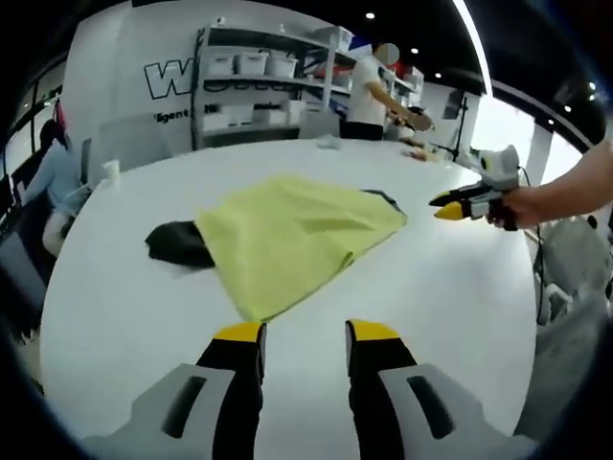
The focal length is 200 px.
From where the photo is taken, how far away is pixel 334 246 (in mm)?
294

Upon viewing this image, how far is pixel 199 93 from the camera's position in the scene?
4.226ft

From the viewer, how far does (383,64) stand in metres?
1.090

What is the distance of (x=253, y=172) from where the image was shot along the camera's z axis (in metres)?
0.536

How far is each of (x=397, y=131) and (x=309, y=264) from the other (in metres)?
2.003

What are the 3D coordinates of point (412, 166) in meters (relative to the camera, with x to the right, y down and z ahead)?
(0.501, -0.311, 0.879)

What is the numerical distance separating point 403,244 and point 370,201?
11.8 centimetres

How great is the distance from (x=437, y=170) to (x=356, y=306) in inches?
41.51

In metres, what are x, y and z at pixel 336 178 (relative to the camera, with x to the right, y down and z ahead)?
(0.074, -0.143, 0.560)

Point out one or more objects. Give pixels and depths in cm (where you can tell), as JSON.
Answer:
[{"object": "yellow garment", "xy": [287, 230], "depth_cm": 31.3}, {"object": "white table", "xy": [124, 325]}]

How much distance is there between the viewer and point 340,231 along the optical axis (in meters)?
0.332

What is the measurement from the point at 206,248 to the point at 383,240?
0.917 feet

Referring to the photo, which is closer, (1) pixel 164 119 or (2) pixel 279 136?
(1) pixel 164 119

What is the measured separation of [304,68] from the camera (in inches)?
89.29

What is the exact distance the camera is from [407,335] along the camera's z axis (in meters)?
0.186

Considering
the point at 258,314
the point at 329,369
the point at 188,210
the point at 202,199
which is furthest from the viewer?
the point at 202,199

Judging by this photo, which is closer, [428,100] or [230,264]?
[230,264]

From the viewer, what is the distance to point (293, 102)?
6.593 ft
